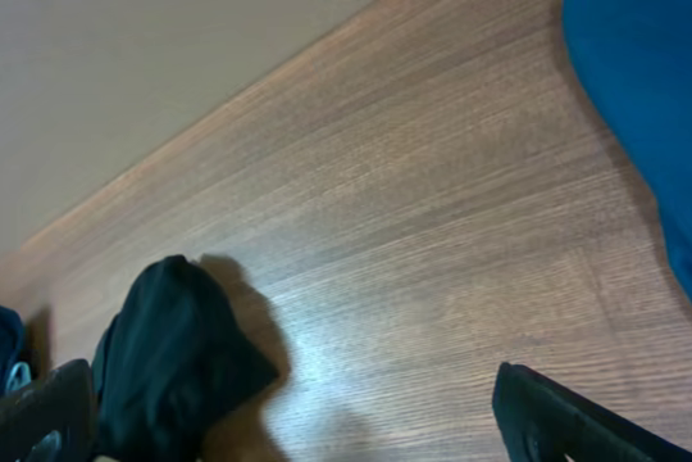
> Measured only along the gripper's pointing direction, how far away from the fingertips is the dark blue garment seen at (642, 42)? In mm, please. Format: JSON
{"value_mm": 215}
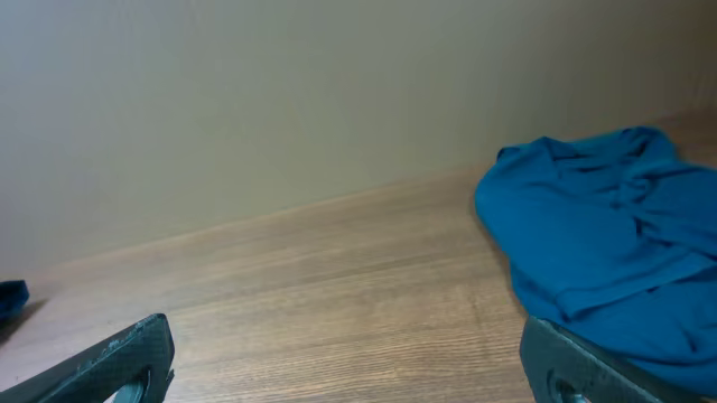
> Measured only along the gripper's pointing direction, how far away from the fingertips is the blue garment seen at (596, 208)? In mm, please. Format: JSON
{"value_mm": 269}
